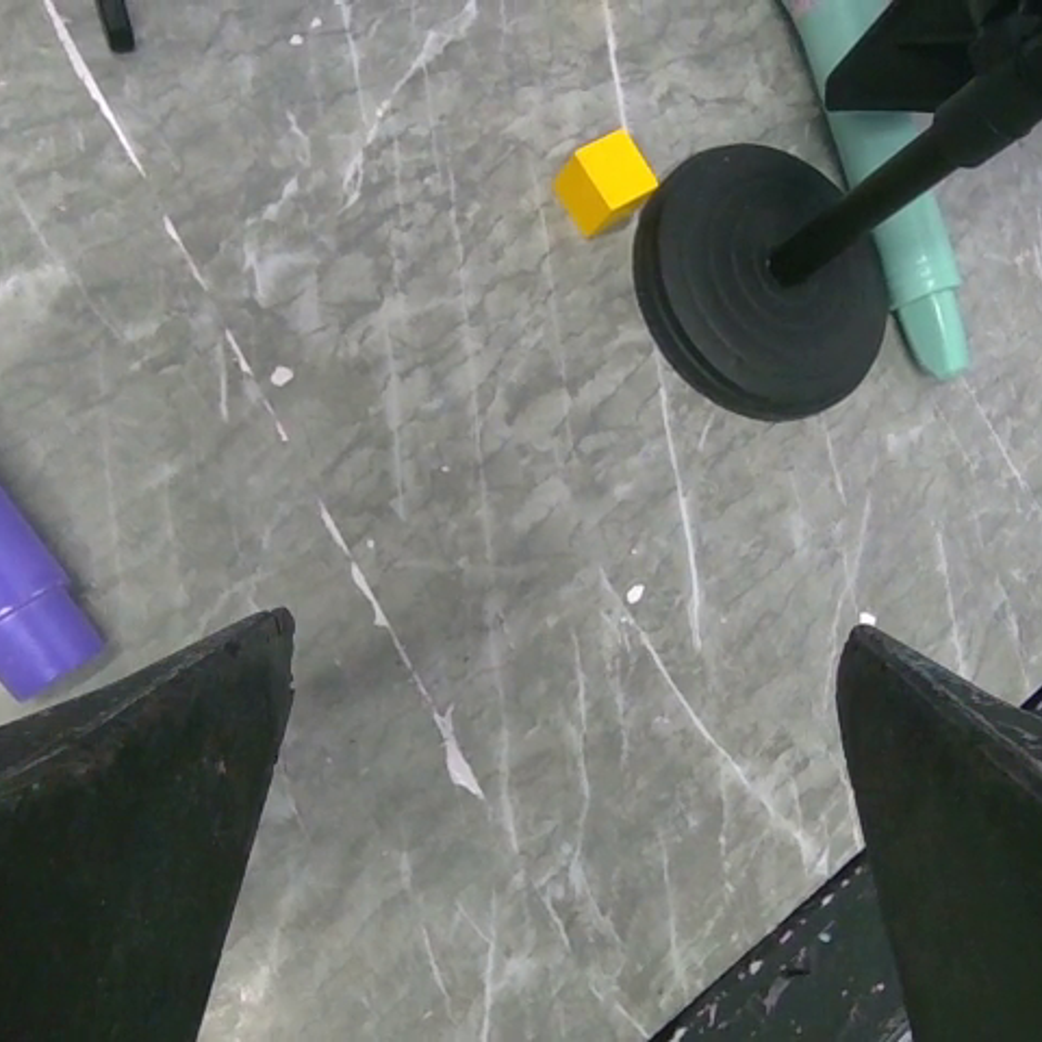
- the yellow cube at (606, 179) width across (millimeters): 33
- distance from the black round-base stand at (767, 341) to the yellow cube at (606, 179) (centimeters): 8.7
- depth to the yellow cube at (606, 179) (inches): 13.2
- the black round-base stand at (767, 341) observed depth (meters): 0.364
